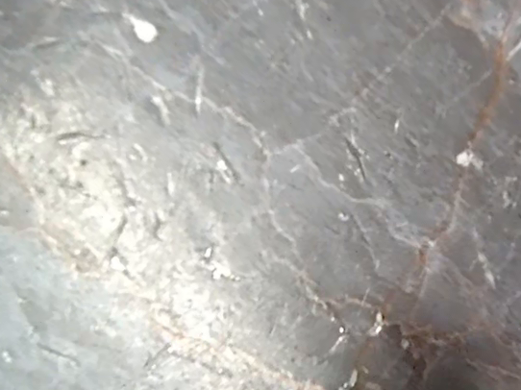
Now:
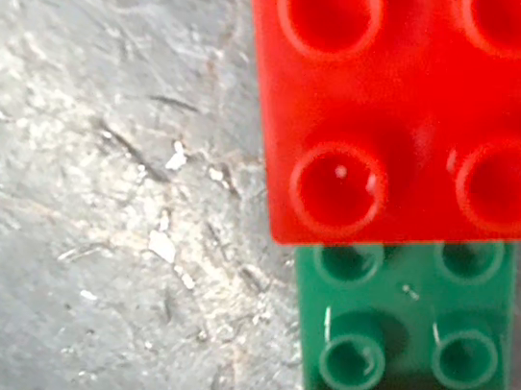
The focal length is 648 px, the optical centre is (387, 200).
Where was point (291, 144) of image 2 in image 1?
moved
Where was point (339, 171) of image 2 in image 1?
moved
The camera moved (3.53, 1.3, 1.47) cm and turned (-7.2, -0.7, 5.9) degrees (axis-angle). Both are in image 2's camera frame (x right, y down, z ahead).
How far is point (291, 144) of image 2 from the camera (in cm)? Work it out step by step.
Same point in image 1: it moved, so can't triangulate
Depth ≈ 6.3 cm
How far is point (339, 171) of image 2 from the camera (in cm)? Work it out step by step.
Same point in image 1: it moved, so can't triangulate
Depth ≈ 6.4 cm
